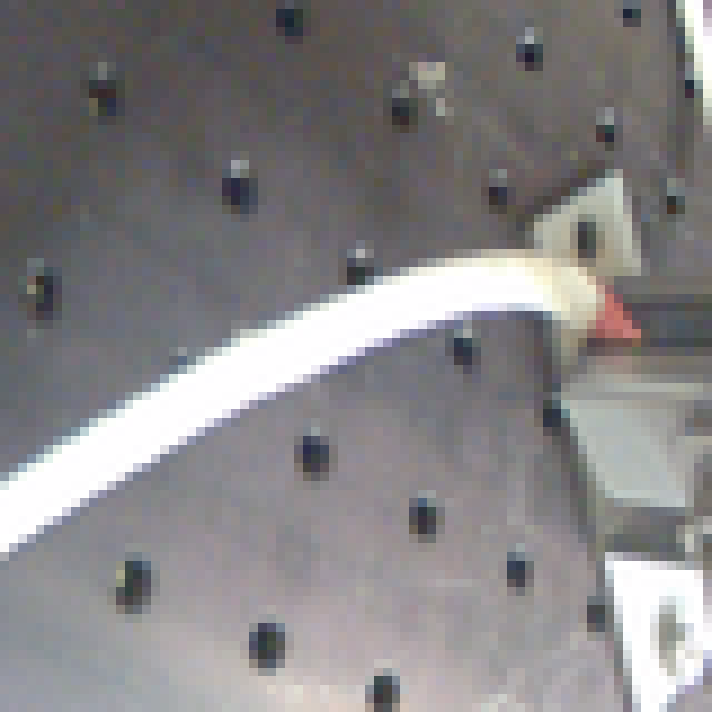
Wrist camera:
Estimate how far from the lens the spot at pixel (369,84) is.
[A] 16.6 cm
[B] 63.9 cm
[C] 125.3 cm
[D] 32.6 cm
A
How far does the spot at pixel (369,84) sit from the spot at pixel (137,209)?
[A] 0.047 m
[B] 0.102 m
A
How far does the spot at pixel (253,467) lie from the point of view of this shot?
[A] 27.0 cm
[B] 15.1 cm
B
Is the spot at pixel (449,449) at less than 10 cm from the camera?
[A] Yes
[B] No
B
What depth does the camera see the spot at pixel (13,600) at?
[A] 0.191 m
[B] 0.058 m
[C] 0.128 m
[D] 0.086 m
C
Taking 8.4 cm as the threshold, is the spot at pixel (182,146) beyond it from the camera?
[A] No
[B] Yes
B
